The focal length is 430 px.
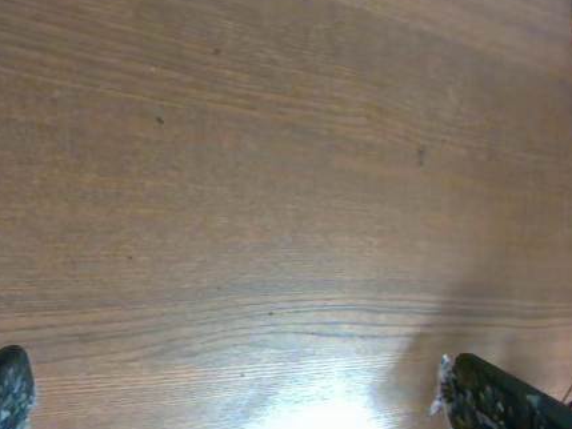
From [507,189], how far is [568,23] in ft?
0.704

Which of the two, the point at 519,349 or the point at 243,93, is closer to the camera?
the point at 243,93

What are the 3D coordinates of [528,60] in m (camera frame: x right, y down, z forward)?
(0.251, -0.160, 0.472)

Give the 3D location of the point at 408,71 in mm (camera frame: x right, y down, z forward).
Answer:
(106, -125, 390)

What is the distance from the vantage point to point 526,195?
1.535 ft

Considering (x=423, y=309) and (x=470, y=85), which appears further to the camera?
(x=470, y=85)

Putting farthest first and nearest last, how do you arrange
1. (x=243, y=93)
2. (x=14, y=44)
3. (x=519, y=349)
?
1. (x=519, y=349)
2. (x=243, y=93)
3. (x=14, y=44)

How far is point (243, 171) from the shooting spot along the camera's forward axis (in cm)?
31.1

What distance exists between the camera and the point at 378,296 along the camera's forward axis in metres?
0.371

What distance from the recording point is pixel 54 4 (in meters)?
0.250

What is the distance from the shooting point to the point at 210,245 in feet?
0.979

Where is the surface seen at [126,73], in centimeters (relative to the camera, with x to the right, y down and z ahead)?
(-10.3, -9.0, 27.1)

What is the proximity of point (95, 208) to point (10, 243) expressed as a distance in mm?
52

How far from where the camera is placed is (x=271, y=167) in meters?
0.322

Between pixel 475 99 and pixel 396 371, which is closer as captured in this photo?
pixel 396 371

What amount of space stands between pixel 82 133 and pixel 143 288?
0.344ft

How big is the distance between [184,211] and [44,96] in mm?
110

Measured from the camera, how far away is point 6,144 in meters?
0.237

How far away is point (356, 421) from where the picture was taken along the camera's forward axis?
36.0 cm

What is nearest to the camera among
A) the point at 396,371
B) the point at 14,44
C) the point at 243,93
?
the point at 14,44

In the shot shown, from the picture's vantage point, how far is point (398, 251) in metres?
0.382

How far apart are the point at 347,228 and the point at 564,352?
12.95 inches

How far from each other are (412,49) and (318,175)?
5.96 inches
